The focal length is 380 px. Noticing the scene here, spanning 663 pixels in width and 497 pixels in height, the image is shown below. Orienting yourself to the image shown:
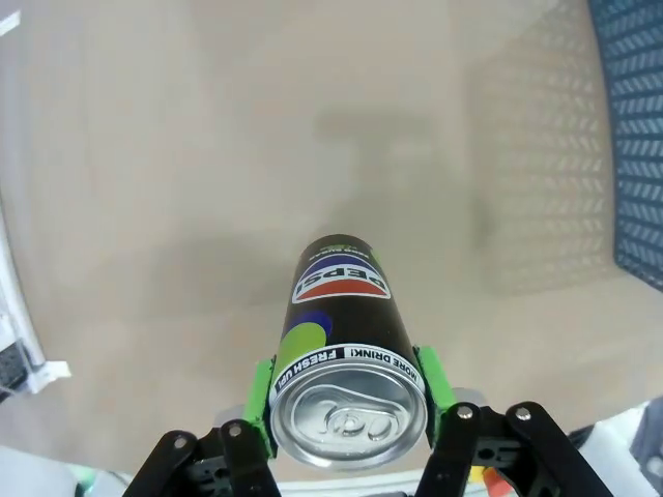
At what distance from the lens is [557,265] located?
0.281 meters

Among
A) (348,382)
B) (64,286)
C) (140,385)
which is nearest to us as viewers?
(348,382)

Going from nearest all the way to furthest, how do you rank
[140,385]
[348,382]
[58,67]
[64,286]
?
[348,382], [58,67], [64,286], [140,385]

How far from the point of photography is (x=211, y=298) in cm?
28.5

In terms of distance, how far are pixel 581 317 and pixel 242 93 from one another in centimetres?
34.6

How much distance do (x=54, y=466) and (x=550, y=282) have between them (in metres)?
0.859

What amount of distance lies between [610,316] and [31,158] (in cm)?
56.5

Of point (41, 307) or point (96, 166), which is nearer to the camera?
point (96, 166)

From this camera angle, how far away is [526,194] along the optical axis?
0.876 feet

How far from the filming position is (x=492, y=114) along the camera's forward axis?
0.253m

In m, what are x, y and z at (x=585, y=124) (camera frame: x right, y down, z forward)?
(0.213, -0.109, 0.253)

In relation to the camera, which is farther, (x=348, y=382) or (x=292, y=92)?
(x=292, y=92)

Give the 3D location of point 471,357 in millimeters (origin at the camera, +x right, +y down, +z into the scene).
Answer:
(120, 88, 300)

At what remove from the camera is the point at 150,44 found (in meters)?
0.236

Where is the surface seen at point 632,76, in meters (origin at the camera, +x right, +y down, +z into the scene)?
(0.236, -0.141, 0.203)

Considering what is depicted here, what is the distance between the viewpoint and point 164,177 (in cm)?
26.2

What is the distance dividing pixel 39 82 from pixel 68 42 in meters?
0.045

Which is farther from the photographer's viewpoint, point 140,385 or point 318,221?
point 140,385

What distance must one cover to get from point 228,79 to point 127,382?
0.281 metres

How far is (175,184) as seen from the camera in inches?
10.36

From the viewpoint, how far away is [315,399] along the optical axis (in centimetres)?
13.4

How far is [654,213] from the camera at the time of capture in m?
0.216

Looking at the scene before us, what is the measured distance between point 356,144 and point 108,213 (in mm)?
204
